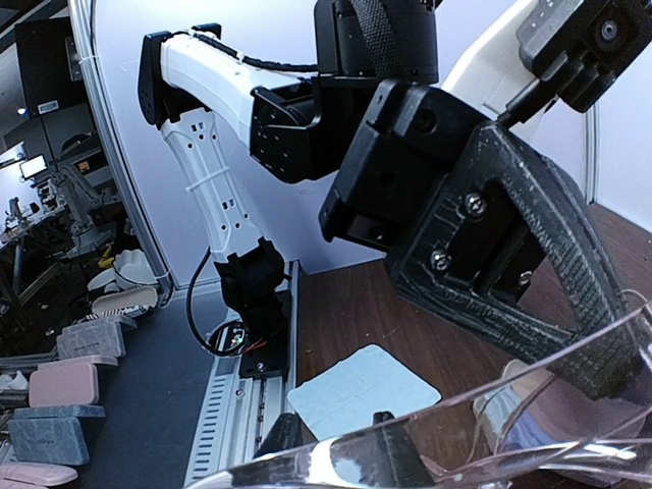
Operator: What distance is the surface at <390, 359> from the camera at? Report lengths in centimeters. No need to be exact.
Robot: Estimated at 42 centimeters.
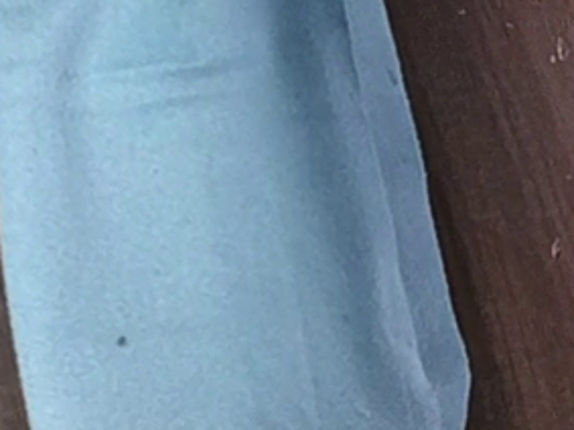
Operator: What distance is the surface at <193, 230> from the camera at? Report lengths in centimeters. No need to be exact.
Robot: Estimated at 11 centimeters.
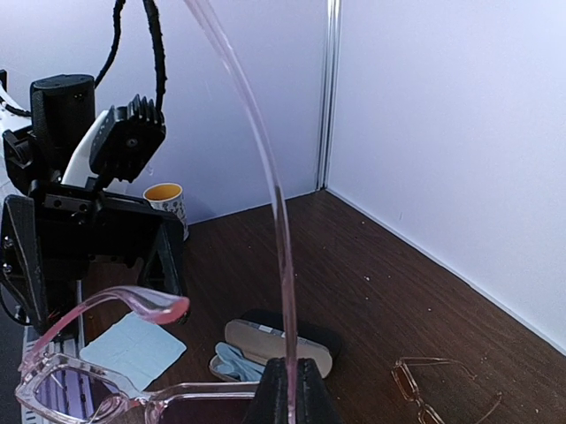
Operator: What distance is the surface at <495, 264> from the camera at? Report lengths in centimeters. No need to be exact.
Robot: Estimated at 51 centimeters.
